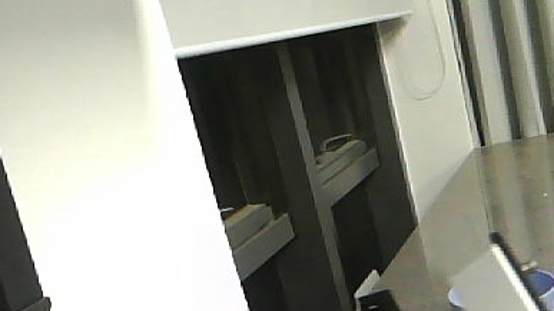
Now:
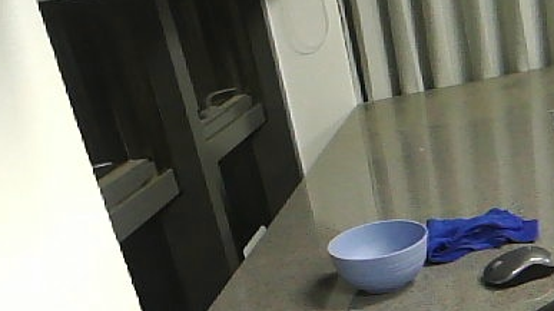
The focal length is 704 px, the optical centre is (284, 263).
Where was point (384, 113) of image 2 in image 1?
[503, 158]
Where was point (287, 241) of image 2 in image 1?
[402, 287]
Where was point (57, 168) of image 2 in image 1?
[189, 215]
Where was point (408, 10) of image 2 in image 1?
[529, 54]
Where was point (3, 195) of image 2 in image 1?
[141, 241]
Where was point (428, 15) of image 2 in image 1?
[551, 58]
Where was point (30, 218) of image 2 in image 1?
[164, 262]
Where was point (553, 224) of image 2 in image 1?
out of view
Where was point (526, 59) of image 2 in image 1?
out of view
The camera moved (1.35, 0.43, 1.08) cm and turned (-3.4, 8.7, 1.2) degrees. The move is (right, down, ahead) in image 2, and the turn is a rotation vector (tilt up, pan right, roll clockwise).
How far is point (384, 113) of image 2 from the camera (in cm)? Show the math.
Same point in image 1: (503, 158)
Lens distortion: small
With the camera's turn undone = (503, 158) rotated by (3.4, -8.7, -1.2) degrees = (389, 116)
Disparity in x = 389 − 384 = 5 px, too small to triangulate
Depth ≈ 226.6 cm
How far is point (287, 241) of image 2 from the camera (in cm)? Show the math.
Same point in image 1: (402, 287)
Lens distortion: small
With the camera's turn undone = (402, 287) rotated by (3.4, -8.7, -1.2) degrees = (294, 244)
Disparity in x = 294 − 287 = 7 px, too small to triangulate
Depth ≈ 130.3 cm
